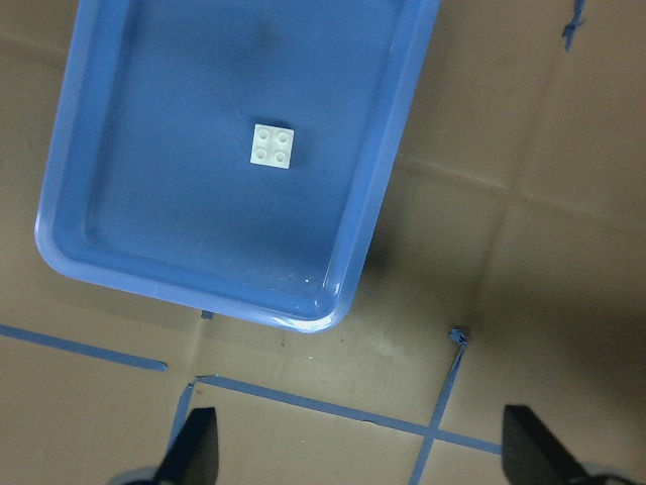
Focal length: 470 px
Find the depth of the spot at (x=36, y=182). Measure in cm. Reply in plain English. Estimated at 40.0 centimetres.
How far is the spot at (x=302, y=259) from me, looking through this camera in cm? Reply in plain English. I'd say 42.4 centimetres.
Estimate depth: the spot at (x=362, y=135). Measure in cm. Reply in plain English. I'd say 40.9 centimetres.
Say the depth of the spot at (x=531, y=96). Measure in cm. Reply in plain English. Approximately 41.4 centimetres.
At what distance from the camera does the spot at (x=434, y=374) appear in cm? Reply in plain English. 45.3 centimetres or so.
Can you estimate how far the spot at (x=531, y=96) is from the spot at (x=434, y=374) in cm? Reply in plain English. ~27.1 centimetres
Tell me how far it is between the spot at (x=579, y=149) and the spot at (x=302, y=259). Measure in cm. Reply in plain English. Around 27.1 centimetres, point to point.
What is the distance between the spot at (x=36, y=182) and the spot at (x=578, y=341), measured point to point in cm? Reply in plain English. ~51.9 centimetres
